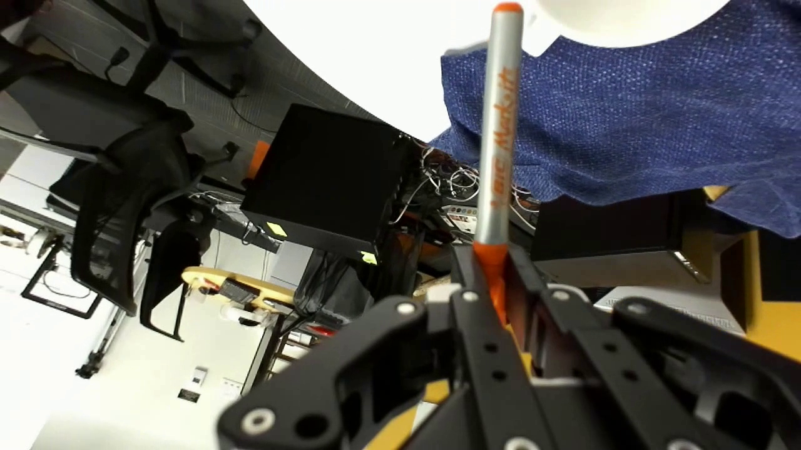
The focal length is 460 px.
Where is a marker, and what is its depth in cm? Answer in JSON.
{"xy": [501, 125], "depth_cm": 15.2}
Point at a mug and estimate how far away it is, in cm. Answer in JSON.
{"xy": [631, 19], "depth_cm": 22.8}
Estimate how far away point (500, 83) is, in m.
0.149
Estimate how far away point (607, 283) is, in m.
1.493
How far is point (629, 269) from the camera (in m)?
1.346
